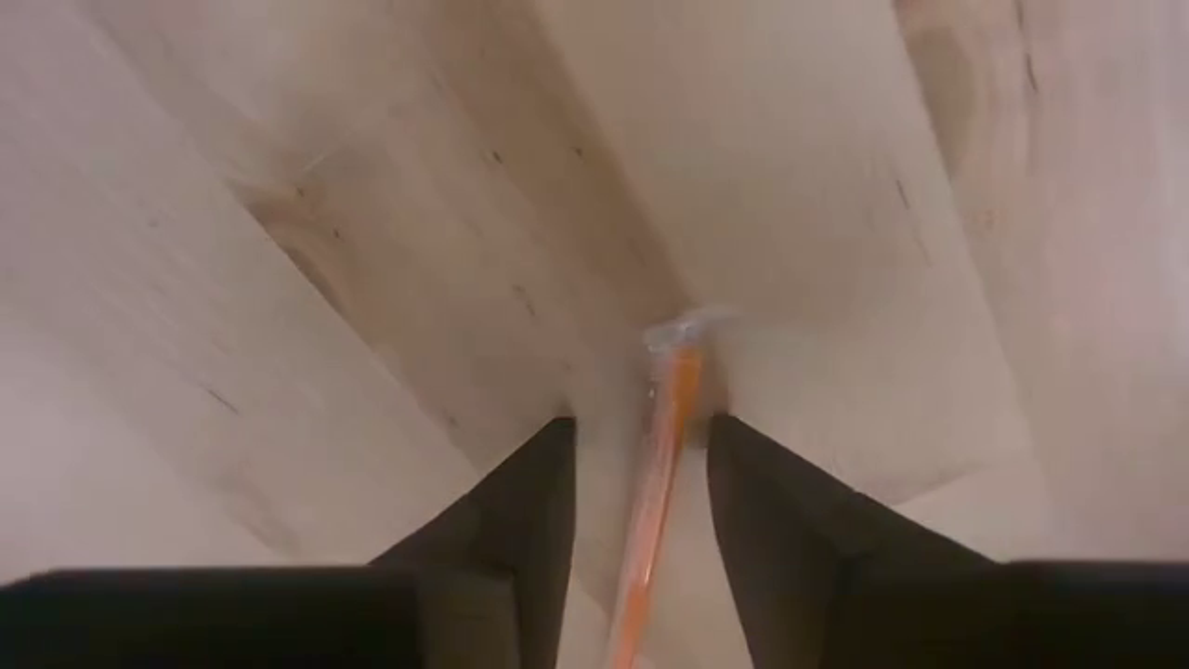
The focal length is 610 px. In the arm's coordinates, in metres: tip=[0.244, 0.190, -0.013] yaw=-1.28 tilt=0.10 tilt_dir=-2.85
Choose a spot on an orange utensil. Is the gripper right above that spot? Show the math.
Orange utensil: pixel (654, 472)
Where the gripper would land: (646, 438)
Error right in the image ≈ 0.002 m
Error up in the image ≈ -0.008 m
Image right, in the arm's axes = (cos(yaw), sin(yaw)) = (cos(-1.28), sin(-1.28)) = (0.287, -0.958)
Image up, in the arm's axes = (-sin(yaw), cos(yaw)) = (0.958, 0.287)
Move = error right · image right + error up · image up = 0.002 · (0.287, -0.958) + (-0.008) · (0.958, 0.287) = (-0.007, -0.004) m
Target = tip + move = (0.244, 0.190) + (-0.007, -0.004) = (0.237, 0.186) m
Distance to move = √((-0.007)² + (-0.004)²) = 0.008 m
Lined up (within 0.02 m)? 0.008 < 0.02, so yes
